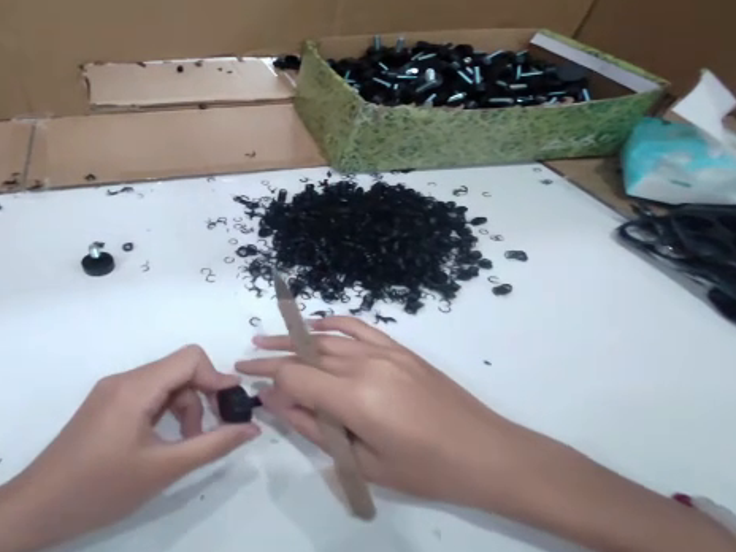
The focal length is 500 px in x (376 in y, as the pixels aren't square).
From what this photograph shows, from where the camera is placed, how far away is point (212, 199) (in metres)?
0.444

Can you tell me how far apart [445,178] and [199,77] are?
0.383 m

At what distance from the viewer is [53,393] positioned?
296 mm

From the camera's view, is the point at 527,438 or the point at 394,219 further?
the point at 394,219

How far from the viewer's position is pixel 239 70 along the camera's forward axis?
661 mm

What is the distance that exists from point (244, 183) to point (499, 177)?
0.265m

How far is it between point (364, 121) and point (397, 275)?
180 mm

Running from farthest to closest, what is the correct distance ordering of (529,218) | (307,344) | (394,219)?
(529,218)
(394,219)
(307,344)

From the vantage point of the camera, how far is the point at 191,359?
26.0 centimetres

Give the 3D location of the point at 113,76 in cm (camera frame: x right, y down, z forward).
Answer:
(-32.7, -34.5, 55.8)

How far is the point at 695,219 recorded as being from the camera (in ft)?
1.658

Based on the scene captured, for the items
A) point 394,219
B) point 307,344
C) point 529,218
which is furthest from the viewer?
point 529,218

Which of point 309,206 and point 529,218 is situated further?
point 529,218

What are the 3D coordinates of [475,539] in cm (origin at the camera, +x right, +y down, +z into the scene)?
(4.4, 16.1, 30.9)

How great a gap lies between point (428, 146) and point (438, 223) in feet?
0.354

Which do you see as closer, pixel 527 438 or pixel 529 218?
pixel 527 438

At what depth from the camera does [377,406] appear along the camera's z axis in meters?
0.244

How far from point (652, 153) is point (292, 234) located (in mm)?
343

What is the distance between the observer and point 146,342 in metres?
0.334

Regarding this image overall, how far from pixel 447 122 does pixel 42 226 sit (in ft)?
1.239

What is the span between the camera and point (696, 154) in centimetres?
51.7

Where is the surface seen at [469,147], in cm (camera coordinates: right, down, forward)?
(9.7, -16.5, 51.0)

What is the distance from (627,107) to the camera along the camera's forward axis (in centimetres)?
52.2
